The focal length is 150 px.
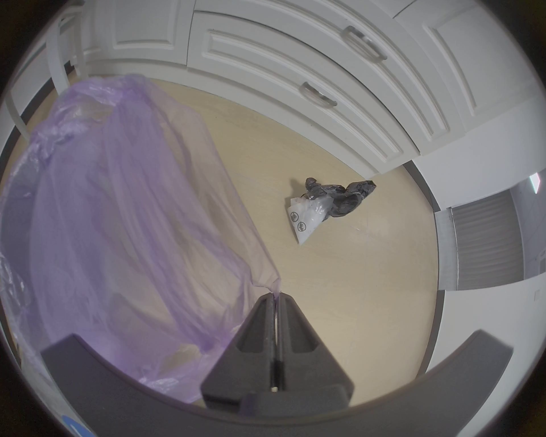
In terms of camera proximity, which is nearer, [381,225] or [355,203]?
[355,203]

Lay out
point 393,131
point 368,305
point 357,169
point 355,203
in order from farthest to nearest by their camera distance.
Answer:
point 357,169, point 368,305, point 393,131, point 355,203

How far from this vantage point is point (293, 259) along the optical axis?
362 mm

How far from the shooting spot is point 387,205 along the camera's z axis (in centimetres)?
64.3

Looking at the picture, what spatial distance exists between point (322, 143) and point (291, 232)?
0.357 metres

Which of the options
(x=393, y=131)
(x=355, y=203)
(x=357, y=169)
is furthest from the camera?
(x=357, y=169)

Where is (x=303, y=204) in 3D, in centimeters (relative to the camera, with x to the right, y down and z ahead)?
(7.4, -3.5, 34.6)

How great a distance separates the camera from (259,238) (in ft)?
1.097

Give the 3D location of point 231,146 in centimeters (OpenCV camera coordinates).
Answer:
(-11.2, -19.7, 36.8)

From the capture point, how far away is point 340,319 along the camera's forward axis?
0.379m

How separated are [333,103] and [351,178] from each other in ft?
1.001

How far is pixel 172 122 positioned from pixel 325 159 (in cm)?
49.9

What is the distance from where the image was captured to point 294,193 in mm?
412

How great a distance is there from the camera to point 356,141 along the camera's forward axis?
425 mm

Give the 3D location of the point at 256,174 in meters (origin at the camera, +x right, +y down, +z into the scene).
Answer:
(-0.043, -0.118, 0.378)

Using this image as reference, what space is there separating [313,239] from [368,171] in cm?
41.1

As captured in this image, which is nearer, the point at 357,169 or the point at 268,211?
the point at 268,211

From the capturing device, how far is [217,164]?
33.0 centimetres

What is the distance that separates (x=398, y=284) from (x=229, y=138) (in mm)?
953

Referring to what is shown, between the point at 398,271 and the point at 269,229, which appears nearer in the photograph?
the point at 269,229

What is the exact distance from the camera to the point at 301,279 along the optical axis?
1.170ft

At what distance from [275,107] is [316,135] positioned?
16.9 cm

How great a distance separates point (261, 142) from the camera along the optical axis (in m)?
0.409
